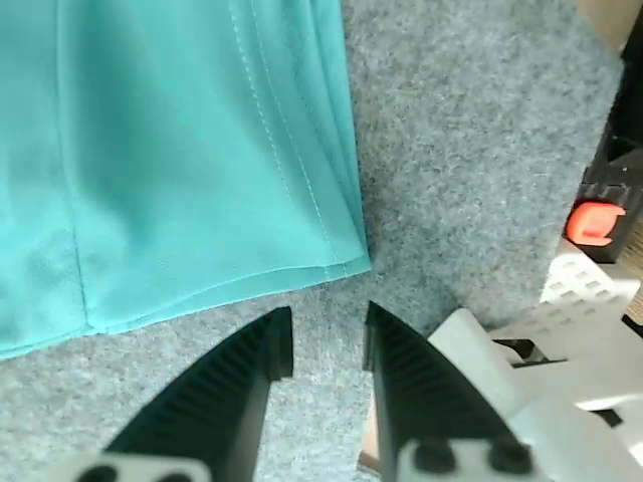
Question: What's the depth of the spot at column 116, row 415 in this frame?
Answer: 21.6 centimeters.

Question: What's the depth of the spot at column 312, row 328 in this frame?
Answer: 20.6 centimeters.

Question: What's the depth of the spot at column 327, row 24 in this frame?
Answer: 13.0 centimeters.

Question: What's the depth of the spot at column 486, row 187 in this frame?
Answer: 17.7 centimeters.

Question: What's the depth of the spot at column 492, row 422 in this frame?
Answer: 8.9 centimeters.

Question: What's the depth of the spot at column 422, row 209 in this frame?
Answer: 17.8 centimeters.

